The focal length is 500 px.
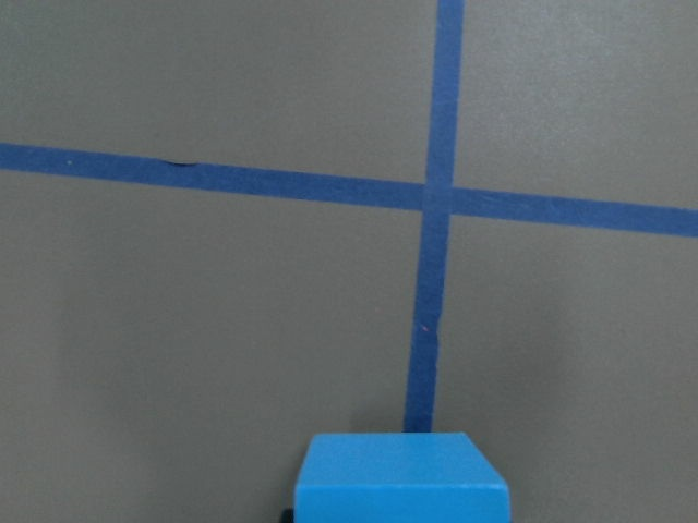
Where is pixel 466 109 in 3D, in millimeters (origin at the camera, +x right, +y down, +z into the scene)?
(43, -55, 184)

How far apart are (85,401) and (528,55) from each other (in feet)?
0.670

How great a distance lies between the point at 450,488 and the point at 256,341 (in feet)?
0.287

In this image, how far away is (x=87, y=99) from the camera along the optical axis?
0.189 metres

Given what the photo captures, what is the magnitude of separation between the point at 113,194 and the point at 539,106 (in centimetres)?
16.0

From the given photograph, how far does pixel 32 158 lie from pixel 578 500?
23.1cm

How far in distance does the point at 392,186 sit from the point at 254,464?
11.0 cm

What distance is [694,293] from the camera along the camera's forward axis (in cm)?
17.6

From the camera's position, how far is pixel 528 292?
17.8 centimetres

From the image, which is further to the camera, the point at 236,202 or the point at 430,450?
the point at 236,202

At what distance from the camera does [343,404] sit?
176 millimetres

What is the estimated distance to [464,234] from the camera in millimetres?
180

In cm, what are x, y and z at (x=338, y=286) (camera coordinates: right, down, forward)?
(-0.4, 0.9, 18.0)

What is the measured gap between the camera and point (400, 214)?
18.2 cm

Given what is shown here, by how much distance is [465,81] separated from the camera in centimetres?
18.5

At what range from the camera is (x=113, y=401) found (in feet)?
0.587

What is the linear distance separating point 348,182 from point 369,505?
0.109 meters

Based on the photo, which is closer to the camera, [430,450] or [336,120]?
[430,450]

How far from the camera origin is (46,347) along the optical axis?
0.181 m

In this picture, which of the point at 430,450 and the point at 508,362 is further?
the point at 508,362

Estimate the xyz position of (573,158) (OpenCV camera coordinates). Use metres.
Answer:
(0.081, -0.037, 0.182)
